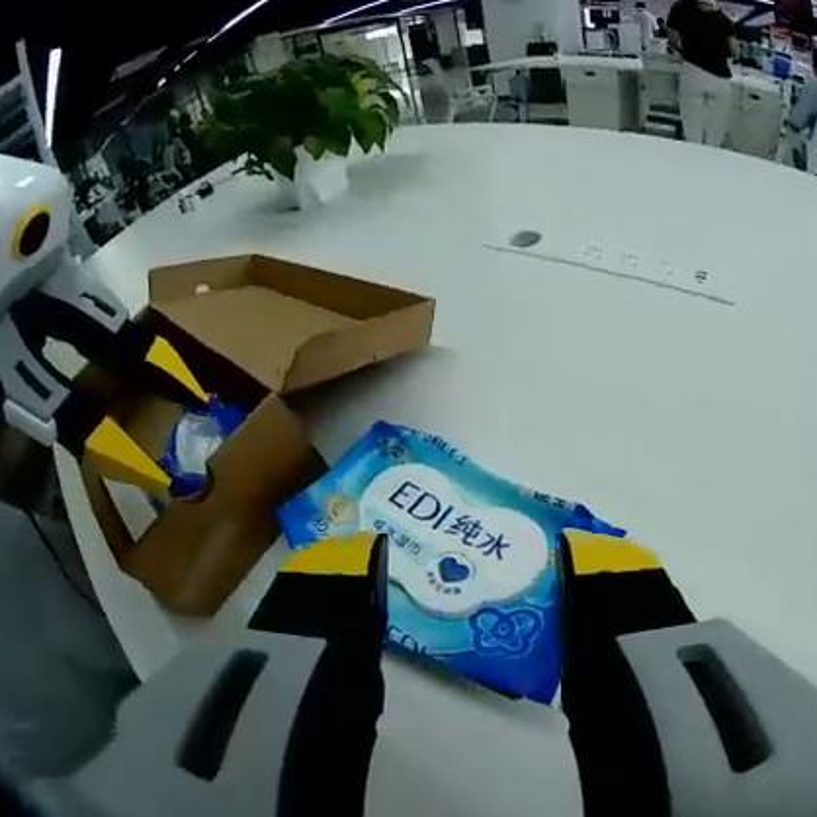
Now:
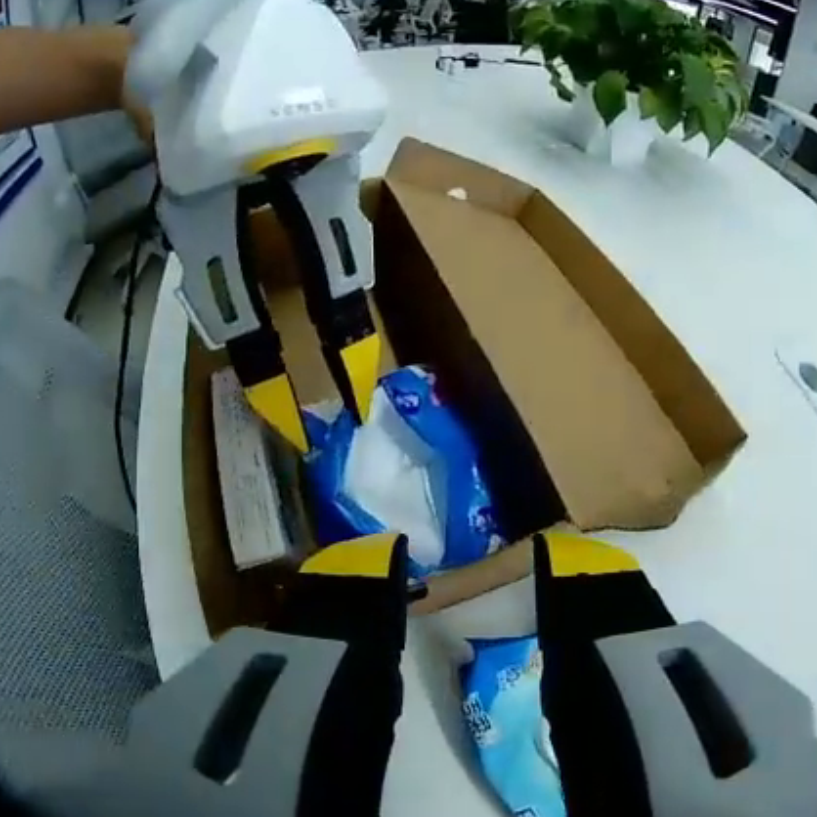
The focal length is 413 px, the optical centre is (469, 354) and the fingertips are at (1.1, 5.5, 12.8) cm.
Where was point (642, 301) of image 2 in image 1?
[347, 278]
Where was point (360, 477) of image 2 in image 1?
[190, 459]
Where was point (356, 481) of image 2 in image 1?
[189, 464]
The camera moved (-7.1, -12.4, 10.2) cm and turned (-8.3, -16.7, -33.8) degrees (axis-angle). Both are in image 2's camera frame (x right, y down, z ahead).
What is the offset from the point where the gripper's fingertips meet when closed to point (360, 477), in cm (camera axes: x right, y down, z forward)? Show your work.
Same point in image 1: (190, 459)
Lens distortion: too large to triangulate
Estimated depth ≈ 18.9 cm
Right of the camera ≈ -5.3 cm
Down from the camera ≈ 6.0 cm
From the fingertips = (right, down, depth) - fingertips = (-5.3, 6.0, 18.9) - (1.1, 5.5, 12.8) = (-6.4, 0.5, 6.1) cm
If I closed now, would that point be between the fingertips? no
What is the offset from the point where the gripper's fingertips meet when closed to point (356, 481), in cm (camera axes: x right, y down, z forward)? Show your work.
Same point in image 1: (189, 464)
Lens distortion: too large to triangulate
Estimated depth ≈ 18.7 cm
Right of the camera ≈ -5.4 cm
Down from the camera ≈ 6.1 cm
From the fingertips = (right, down, depth) - fingertips = (-5.4, 6.1, 18.7) - (1.1, 5.5, 12.8) = (-6.5, 0.6, 5.9) cm
If I closed now, would that point be between the fingertips? no
